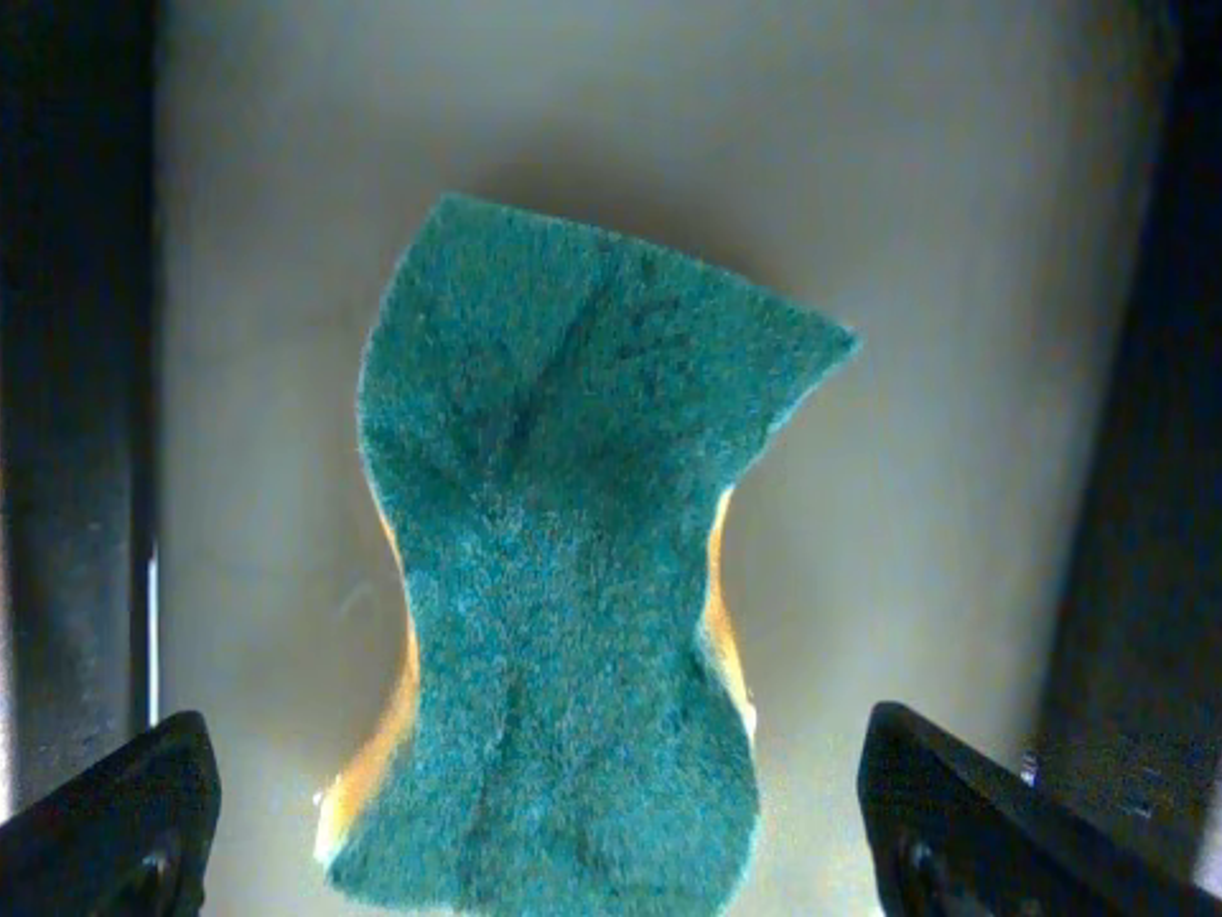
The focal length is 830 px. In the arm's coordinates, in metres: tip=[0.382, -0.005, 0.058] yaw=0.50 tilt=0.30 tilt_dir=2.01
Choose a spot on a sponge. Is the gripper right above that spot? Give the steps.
Sponge: pixel (589, 373)
Where the gripper would land: (534, 639)
Error right in the picture ≈ 0.008 m
Error up in the picture ≈ 0.041 m
Picture right, in the arm's axes = (cos(yaw), sin(yaw)) = (cos(0.50), sin(0.50)) = (0.878, 0.479)
Picture up, in the arm's axes = (-sin(yaw), cos(yaw)) = (-0.479, 0.878)
Move = error right * picture right + error up * picture up = 0.008 * (0.878, 0.479) + 0.041 * (-0.479, 0.878) = (-0.013, 0.040) m
New position = tip + move = (0.382, -0.005) + (-0.013, 0.040) = (0.369, 0.035) m
Distance to move = sqrt((-0.013)^2 + 0.040^2) = 0.042 m
Lined up (within 0.02 m)? 0.042 >= 0.02, so no
